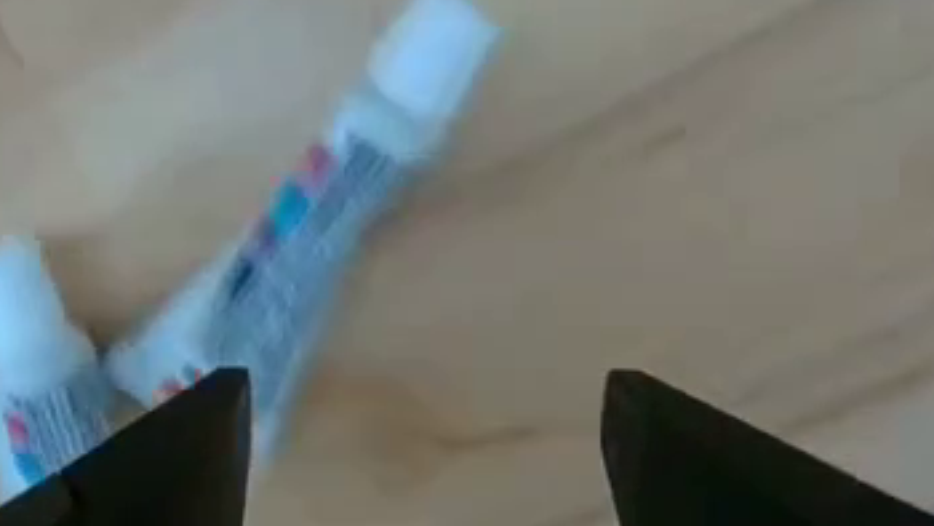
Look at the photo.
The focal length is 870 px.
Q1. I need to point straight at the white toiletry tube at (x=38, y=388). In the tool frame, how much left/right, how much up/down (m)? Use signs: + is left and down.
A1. (+0.068, +0.025)

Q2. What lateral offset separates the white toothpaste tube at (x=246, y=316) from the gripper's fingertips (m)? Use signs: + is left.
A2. +0.028

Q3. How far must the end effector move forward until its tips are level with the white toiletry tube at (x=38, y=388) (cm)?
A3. 4.8

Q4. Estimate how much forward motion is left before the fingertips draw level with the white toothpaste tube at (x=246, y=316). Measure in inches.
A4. 1.8

